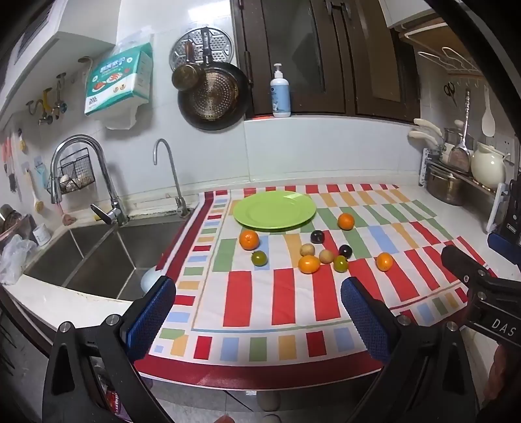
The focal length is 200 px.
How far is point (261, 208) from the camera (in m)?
0.553
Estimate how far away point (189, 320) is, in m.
0.263
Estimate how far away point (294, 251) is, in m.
0.387
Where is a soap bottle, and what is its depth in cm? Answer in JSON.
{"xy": [279, 84], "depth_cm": 50.9}
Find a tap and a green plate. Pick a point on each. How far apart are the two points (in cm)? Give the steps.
Tap: at (118, 213), depth ≈ 59.0 cm
Green plate: at (268, 210), depth ≈ 54.2 cm
Difference in the image plane ≈ 52.9 cm
Depth difference = 59.0 − 54.2 = 4.8 cm
Straight-line distance = √(difference in the image plane² + depth difference²) = √(52.9² + 4.8²) = 53.1 cm
